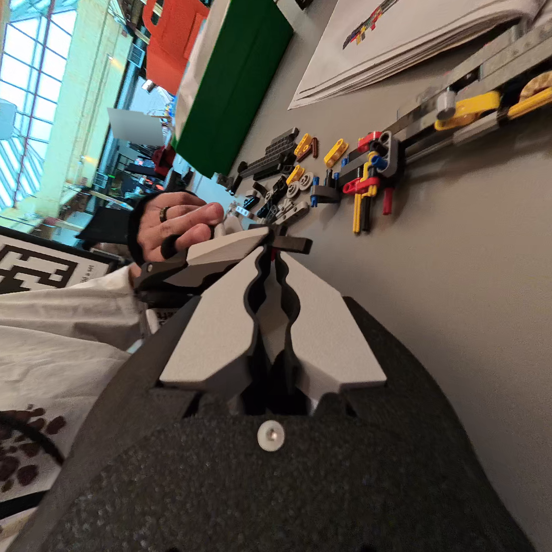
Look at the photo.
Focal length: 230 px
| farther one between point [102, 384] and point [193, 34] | point [193, 34] |
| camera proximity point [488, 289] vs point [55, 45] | point [488, 289] |
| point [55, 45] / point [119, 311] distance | 271.1 in |
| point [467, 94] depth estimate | 4.3 in |
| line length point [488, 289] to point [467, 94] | 3.6 in |
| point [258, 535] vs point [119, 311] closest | point [258, 535] |
